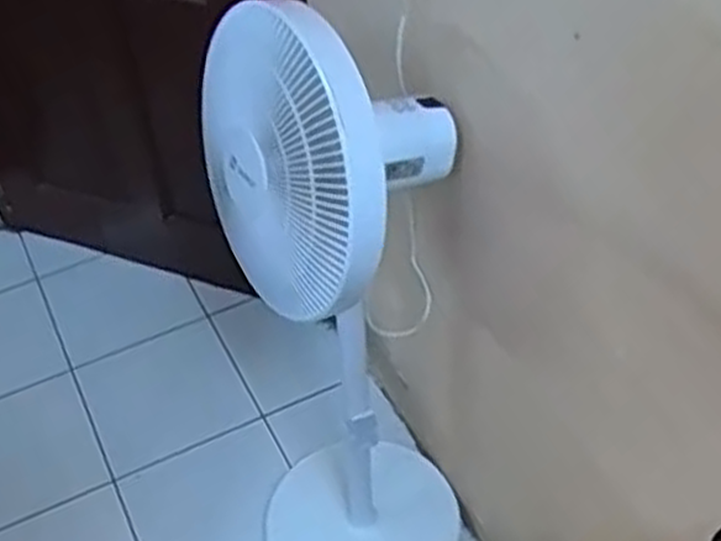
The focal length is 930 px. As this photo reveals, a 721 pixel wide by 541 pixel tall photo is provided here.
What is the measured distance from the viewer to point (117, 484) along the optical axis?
1714 mm

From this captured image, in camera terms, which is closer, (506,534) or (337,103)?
(337,103)

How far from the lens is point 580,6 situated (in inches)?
42.74

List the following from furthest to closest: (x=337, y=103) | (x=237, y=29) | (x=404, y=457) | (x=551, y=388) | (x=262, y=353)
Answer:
(x=262, y=353)
(x=404, y=457)
(x=551, y=388)
(x=237, y=29)
(x=337, y=103)

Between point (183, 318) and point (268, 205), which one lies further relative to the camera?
point (183, 318)

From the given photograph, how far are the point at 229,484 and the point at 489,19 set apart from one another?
3.338 ft

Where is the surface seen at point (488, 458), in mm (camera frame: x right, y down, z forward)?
(187, 276, 1350)

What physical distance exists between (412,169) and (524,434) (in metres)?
0.450

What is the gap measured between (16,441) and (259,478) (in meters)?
0.565

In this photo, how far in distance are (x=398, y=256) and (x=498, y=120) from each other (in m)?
0.297

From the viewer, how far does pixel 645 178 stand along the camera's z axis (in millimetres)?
1160

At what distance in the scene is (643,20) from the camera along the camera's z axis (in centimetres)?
109.4

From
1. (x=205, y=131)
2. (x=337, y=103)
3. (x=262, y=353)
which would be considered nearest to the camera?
(x=337, y=103)

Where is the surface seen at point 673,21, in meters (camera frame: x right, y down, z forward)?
(0.365, -0.289, 1.102)

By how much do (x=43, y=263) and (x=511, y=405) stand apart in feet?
4.071

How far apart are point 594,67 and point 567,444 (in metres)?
0.482

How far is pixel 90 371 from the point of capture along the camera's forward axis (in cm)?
196.2

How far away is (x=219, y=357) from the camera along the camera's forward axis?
77.82 inches

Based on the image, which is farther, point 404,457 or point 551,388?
point 404,457

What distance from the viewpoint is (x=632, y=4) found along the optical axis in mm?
1086

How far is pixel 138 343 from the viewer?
199.2cm

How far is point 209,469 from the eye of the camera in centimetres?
173.8

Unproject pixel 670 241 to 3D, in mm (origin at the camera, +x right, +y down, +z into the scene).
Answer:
(382, -35, 1150)
